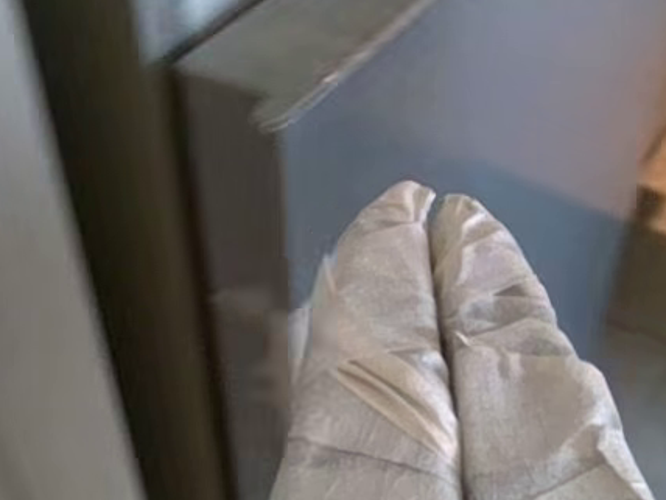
Check whether the distance from the camera to the spot at pixel [579, 89] is below 2000 millimetres. Return a boolean. -> True
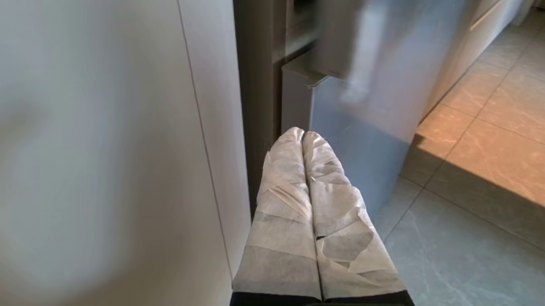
Check whether the distance from the camera to the spot at pixel [471, 137] is below 3000 millimetres. Return a boolean. -> True
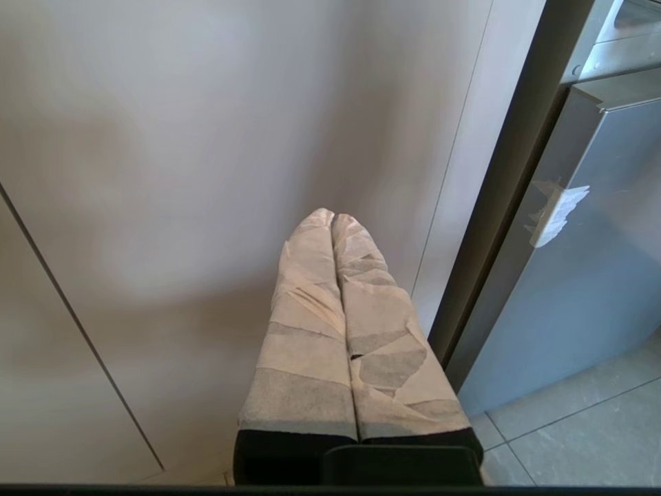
Check whether the distance from the camera to the spot at pixel [348, 79] is below 300 millimetres. Return a boolean. -> False
